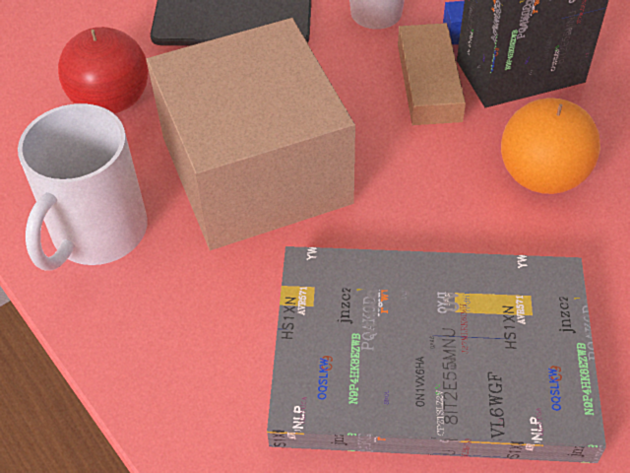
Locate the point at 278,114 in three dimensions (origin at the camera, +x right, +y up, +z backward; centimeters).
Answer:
(-2.7, 8.8, -68.8)

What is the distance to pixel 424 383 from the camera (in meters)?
0.63

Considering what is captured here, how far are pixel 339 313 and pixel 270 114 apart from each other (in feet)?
0.50

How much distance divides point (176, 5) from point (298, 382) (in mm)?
426

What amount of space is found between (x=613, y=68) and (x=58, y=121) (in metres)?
0.48

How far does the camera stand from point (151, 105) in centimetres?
82.5

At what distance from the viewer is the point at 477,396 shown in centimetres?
62.2

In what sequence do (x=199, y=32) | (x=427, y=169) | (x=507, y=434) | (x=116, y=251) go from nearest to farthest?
(x=507, y=434) → (x=116, y=251) → (x=427, y=169) → (x=199, y=32)

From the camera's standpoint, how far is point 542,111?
716 mm

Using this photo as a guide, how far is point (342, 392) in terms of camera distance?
0.63 meters

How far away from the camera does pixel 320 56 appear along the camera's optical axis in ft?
2.81

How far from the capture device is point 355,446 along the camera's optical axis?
2.040 feet

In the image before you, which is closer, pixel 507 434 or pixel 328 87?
pixel 507 434

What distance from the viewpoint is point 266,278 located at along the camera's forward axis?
2.337 ft

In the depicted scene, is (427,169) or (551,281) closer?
(551,281)

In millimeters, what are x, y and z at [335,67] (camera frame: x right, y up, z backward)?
(18, 151, -849)

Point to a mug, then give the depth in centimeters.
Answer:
(86, 204), 66.7 centimeters

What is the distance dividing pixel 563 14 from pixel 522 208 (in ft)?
0.52
